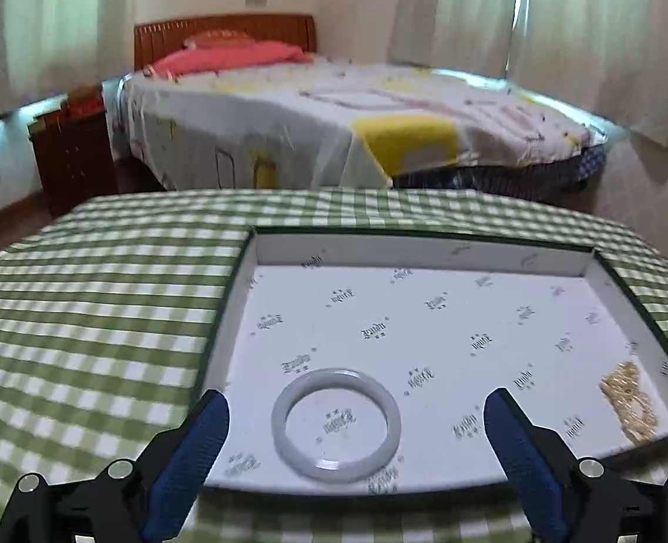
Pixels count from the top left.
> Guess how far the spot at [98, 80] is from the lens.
1.581m
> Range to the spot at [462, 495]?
0.134m
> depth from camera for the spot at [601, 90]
1.071m
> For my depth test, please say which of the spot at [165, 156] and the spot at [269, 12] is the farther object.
The spot at [269, 12]
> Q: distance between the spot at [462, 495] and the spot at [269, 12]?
2.910m
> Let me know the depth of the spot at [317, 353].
0.229m
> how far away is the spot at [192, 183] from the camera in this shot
0.981m
